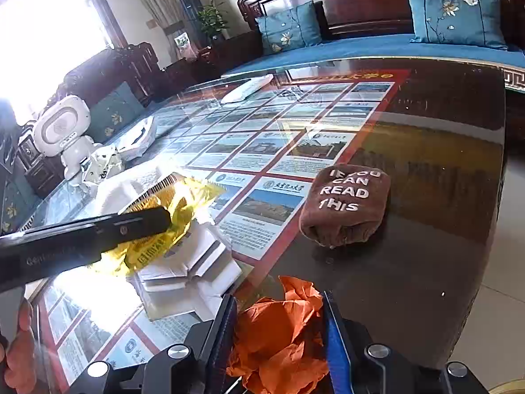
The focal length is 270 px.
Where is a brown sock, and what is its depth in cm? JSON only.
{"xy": [343, 209], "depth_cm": 18.7}
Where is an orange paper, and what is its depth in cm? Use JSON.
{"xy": [277, 356], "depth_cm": 10.8}
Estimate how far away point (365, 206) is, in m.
0.187
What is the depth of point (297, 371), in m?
0.105
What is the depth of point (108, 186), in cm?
26.2
